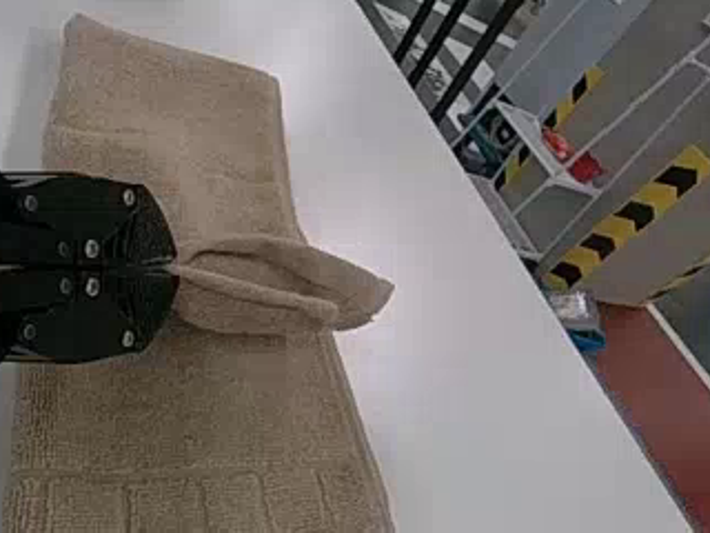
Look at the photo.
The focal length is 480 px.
Measured from the camera, the towel near [194, 409] is 9 inches away.
In this photo, of pixel [688, 89] and pixel [440, 447], the one closer to the camera is pixel [440, 447].
Pixel [549, 434] has a depth from the camera of 14 inches.
As the crow flies, the towel near [194, 409] to pixel [677, 434] is 93 inches.
From where the picture was taken, pixel [695, 121] is about 71 inches away.
The depth of pixel [558, 207] is 88 inches.
Between pixel [440, 447] and pixel [549, 434], the distance is 4 inches.
From where the picture was taken, pixel [677, 434] is about 79 inches away.
